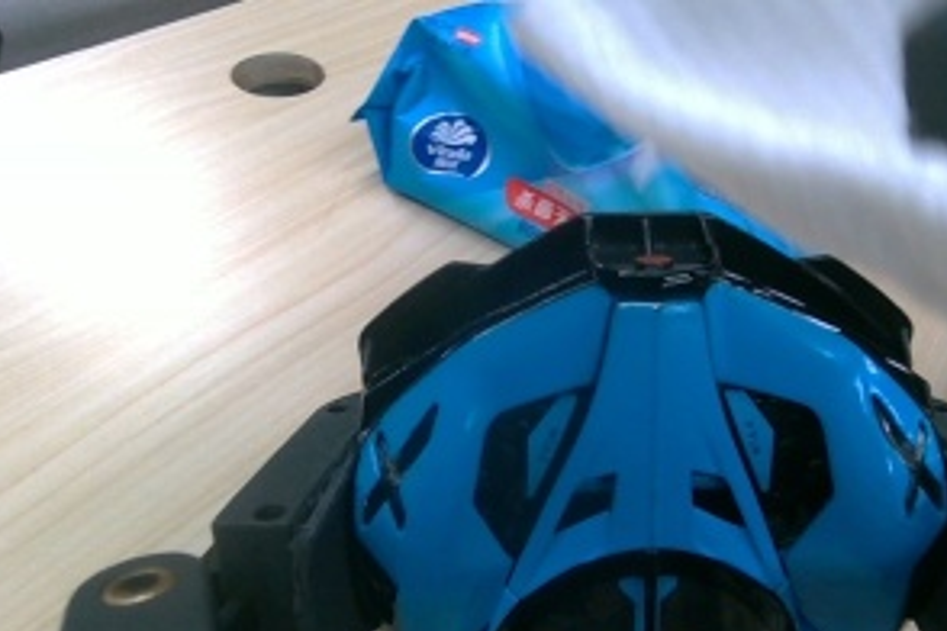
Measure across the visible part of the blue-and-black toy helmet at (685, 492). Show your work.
True span ≈ 6.4 cm
Opposite edges: (349, 492), (945, 492)
Span in pixels = 945 − 349 = 596 px
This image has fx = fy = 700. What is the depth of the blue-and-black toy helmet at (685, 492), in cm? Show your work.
Depth = focal length × true span ÷ span in pixels = 700 × 6.4 ÷ 596 = 7.5 cm
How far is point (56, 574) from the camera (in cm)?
20.3
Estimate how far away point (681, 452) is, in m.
0.069
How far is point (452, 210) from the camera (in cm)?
31.7
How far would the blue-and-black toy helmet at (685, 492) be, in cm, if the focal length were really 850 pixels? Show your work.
Depth = focal length × true span ÷ span in pixels = 850 × 6.4 ÷ 596 = 9.1 cm
